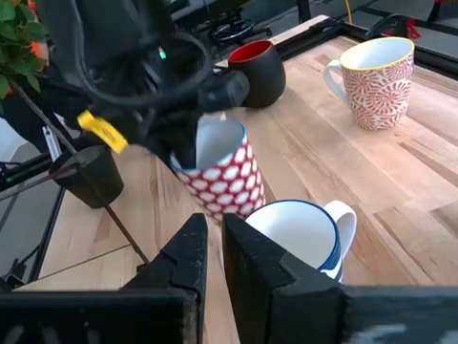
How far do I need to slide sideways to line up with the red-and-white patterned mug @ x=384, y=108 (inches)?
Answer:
Right by 10.1 in
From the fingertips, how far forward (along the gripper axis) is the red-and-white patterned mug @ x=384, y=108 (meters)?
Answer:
About 0.331 m
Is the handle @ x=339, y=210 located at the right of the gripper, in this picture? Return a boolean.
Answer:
True
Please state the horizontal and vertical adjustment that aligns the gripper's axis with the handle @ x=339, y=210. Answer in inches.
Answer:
Right by 4.8 in / down by 2.7 in
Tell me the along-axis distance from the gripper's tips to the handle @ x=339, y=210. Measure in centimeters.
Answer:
About 14.5 cm
